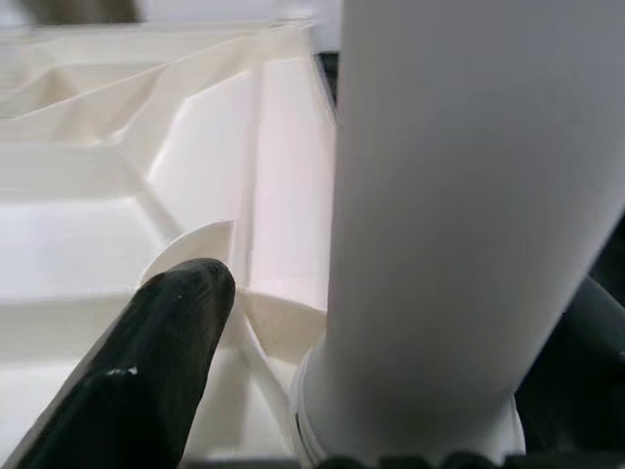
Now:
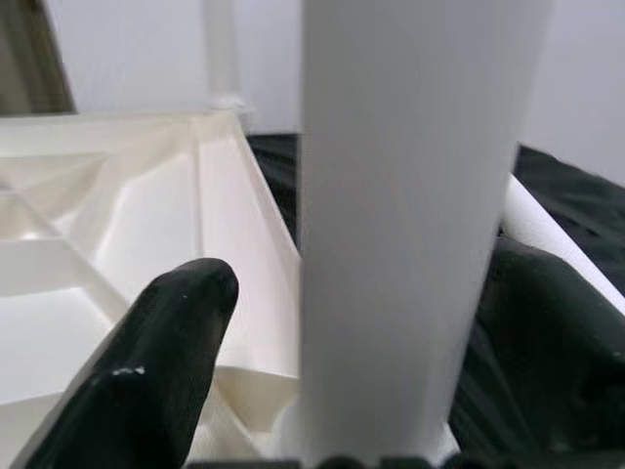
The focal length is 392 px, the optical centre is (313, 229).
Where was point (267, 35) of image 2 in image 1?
out of view
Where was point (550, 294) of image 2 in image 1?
on the gripper
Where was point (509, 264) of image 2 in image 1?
on the gripper
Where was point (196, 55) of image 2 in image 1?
out of view
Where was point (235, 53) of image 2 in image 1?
out of view
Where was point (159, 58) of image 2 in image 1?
out of view
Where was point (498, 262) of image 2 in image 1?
on the gripper
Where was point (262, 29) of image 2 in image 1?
out of view
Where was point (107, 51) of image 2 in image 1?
out of view
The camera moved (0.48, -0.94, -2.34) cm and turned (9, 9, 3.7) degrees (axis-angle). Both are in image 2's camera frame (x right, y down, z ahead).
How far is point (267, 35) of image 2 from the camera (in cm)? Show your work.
Match in image 1: out of view, so can't triangulate
Estimated depth ≈ 45.2 cm
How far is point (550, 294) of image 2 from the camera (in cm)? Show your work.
Match in image 1: it moves with the camera, so can't triangulate
Estimated depth ≈ 6.7 cm
